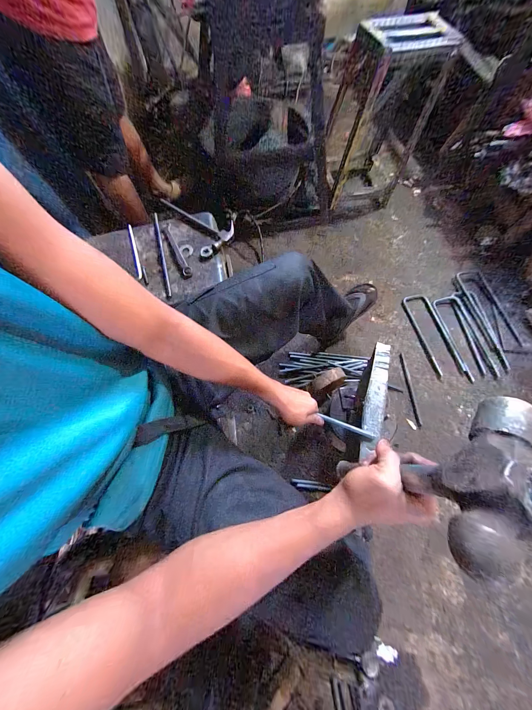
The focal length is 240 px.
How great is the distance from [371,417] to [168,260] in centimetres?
69.2

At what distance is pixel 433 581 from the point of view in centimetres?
70.4

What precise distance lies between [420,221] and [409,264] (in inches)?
11.36

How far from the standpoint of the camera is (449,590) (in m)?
0.707

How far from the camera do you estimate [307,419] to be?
49.4 cm

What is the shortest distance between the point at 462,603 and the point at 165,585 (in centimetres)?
94.8

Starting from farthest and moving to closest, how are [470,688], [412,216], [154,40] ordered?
[154,40], [412,216], [470,688]

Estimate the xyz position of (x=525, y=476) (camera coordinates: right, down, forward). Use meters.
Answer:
(0.171, 0.080, 0.157)

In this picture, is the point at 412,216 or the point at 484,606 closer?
the point at 484,606

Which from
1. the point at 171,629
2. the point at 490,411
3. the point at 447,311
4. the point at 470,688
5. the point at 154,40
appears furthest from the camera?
the point at 154,40

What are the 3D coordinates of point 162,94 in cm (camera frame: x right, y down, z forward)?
(-58.8, -147.1, 134.6)

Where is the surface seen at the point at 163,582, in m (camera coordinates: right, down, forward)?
(-0.105, 0.232, 0.243)

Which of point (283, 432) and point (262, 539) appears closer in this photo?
point (262, 539)

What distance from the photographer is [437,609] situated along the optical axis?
67.7cm

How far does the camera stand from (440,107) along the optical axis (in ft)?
3.818

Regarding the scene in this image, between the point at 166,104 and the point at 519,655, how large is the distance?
267.2 centimetres

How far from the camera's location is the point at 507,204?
3.353ft

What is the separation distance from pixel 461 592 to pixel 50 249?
1208 millimetres

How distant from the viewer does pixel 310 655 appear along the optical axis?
2.071 feet

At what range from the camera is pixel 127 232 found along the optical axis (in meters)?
0.744

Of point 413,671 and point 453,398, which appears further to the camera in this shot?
point 453,398

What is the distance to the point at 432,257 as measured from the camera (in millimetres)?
1140

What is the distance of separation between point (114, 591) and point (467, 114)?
2001 millimetres
